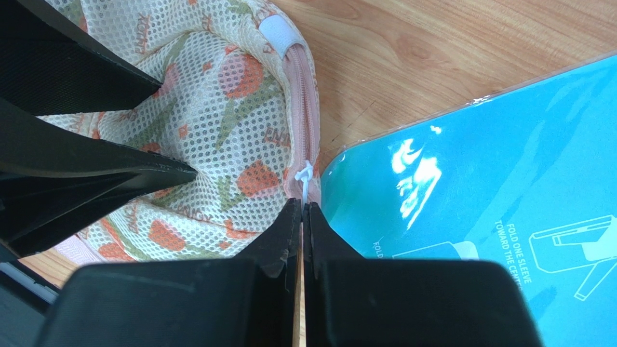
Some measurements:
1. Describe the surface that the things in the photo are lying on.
They are lying on a light brown surface with a wood grain.
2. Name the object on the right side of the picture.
It is a shiny blue sheet or board printed with white folding instructions and diagrams.
3. the depth at the point at pixel (277, 31), in inches? No need to be exact.
6 in.
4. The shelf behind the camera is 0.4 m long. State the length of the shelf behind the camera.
The shelf behind the camera is 0.4 m long.
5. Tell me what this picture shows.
Black gripper fingers are over a white mesh bag with an orange and green floral print and a pink zipper, next to a blue sheet with folding instructions on a wooden surface.
6. Out of point (337, 97) and the pink zipper at pixel (301, 93), which is closer in?
The pink zipper at pixel (301, 93).
